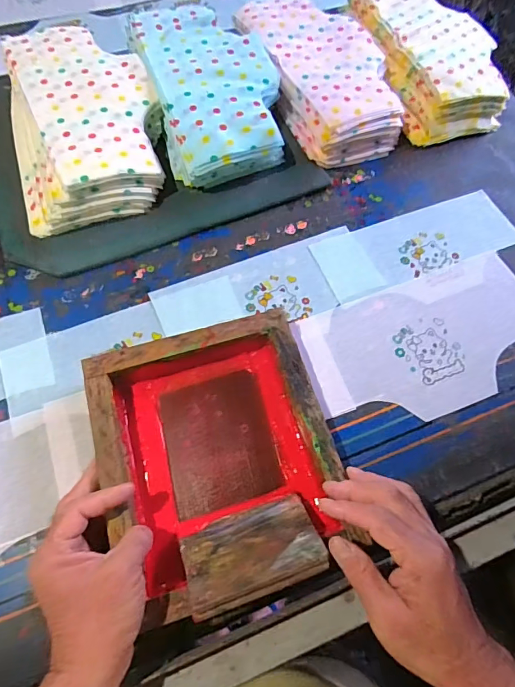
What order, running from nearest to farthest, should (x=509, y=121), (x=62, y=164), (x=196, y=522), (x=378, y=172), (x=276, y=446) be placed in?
(x=196, y=522) < (x=276, y=446) < (x=62, y=164) < (x=378, y=172) < (x=509, y=121)

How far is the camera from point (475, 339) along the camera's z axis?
0.53m

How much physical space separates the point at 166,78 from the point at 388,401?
53.3 centimetres

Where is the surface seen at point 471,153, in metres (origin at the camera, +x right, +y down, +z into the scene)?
(0.347, -0.309, 0.701)

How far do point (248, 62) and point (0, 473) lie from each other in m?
0.63

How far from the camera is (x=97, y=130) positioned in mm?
557

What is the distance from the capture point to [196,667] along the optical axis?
1.276 ft

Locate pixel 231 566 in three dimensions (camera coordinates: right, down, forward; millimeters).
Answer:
(-22, 185, 361)

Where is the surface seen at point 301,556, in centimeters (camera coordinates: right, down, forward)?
(3.6, 17.5, 35.9)

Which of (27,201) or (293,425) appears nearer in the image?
(293,425)

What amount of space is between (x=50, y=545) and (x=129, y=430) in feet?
0.46

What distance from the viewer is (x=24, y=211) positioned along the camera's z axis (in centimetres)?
58.4

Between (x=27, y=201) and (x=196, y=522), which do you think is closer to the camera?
(x=196, y=522)

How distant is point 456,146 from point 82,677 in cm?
82.2

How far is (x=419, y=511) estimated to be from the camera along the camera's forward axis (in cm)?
36.4

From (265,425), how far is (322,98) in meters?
0.48

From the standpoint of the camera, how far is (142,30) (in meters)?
0.66

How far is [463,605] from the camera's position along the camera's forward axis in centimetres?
31.6

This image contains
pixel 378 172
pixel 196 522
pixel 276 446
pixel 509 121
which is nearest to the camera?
pixel 196 522

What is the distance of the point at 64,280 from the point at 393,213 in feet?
1.52

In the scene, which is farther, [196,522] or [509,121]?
[509,121]

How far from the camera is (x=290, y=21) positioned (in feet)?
2.33

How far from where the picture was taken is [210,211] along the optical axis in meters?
0.60
